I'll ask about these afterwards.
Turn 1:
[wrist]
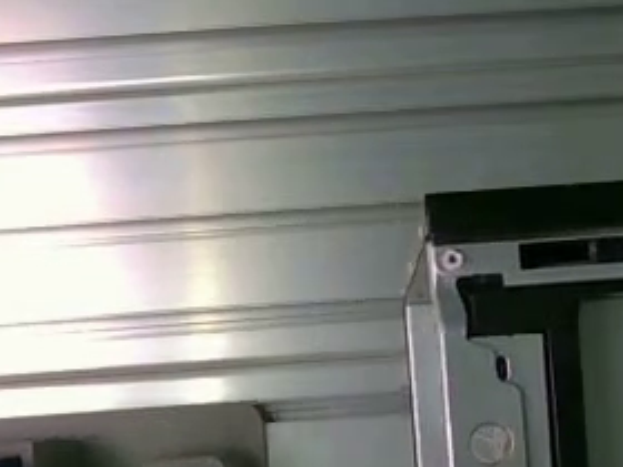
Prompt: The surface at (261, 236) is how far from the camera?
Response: roughly 14.7 inches

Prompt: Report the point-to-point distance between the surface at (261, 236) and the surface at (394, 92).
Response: roughly 3.3 inches

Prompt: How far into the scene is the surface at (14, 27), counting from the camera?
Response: roughly 15.6 inches

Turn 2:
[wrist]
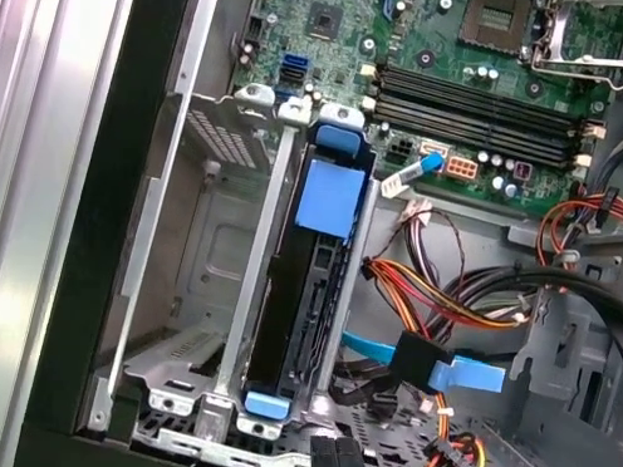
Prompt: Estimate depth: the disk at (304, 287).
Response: roughly 7.7 inches

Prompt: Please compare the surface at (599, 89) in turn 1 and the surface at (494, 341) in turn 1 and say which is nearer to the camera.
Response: the surface at (494, 341) in turn 1

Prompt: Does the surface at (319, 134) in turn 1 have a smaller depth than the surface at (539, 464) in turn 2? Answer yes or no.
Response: no

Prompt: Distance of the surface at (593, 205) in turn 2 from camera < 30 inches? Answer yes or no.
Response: yes

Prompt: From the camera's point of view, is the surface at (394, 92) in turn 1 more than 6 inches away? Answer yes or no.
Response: yes

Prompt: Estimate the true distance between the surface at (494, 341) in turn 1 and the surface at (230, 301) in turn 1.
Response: roughly 7.6 inches

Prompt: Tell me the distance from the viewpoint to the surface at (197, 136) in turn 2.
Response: roughly 10.7 inches

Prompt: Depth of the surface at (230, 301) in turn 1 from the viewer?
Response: roughly 14.6 inches

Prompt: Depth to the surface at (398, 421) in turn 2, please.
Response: roughly 11.9 inches

